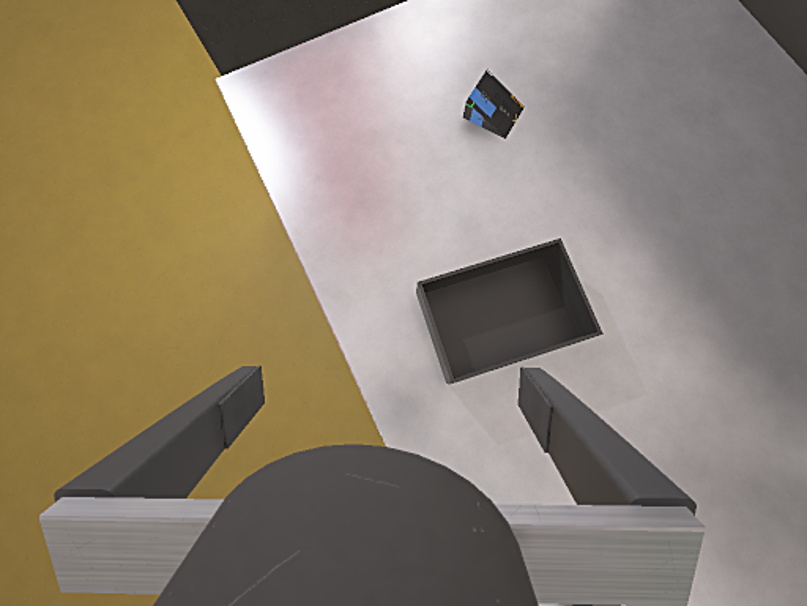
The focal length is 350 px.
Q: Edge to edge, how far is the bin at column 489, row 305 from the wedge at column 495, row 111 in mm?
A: 180 millimeters
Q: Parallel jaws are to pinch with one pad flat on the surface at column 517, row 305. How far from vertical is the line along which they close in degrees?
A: 0 degrees
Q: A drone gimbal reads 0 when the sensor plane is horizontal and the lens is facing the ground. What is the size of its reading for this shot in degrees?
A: 13 degrees
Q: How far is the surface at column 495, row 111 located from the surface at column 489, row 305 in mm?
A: 283 millimeters
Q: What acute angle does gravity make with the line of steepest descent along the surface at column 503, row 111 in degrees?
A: 66 degrees
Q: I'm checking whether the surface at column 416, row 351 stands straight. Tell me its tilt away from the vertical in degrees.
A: 90 degrees
